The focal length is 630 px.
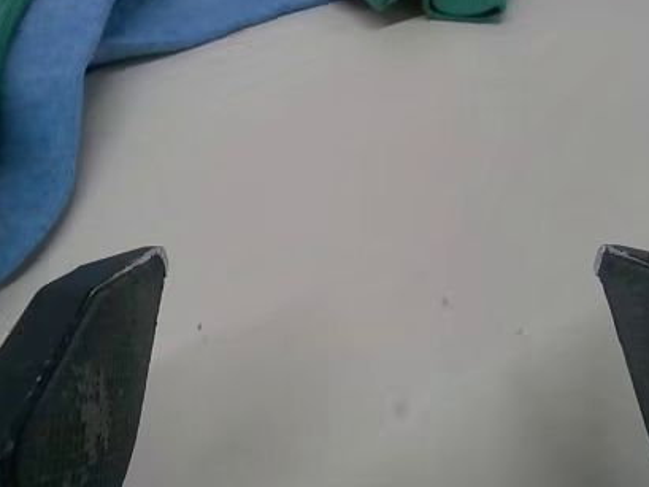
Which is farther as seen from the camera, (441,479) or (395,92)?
(395,92)

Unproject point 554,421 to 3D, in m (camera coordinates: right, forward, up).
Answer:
(0.041, 0.114, -0.032)

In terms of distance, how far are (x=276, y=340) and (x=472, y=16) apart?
0.167m

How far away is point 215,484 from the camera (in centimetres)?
11.0

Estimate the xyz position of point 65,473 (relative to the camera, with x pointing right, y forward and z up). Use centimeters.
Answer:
(-2.6, 6.5, -2.3)

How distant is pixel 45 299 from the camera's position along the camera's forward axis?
0.075 m

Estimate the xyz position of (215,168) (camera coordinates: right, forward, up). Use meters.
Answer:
(-0.031, 0.177, 0.021)

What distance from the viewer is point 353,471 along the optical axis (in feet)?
0.367

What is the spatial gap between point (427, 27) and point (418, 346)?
149 millimetres

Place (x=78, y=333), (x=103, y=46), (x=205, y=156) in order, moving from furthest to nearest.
(x=103, y=46) → (x=205, y=156) → (x=78, y=333)

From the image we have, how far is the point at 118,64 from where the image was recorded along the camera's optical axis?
0.224 meters

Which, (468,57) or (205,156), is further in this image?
(468,57)

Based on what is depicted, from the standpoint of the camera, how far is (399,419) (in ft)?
0.388

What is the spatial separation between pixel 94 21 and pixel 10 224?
8.8cm

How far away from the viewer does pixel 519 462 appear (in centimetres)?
11.0

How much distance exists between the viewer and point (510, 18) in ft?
0.791

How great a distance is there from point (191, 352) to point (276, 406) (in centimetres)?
2.2

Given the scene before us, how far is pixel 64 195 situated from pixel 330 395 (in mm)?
90

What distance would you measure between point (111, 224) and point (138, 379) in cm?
8.1

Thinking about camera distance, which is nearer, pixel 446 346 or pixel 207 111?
pixel 446 346

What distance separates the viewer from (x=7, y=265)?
14.8 centimetres

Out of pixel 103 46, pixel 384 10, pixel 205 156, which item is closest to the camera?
pixel 205 156

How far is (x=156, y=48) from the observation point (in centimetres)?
22.3
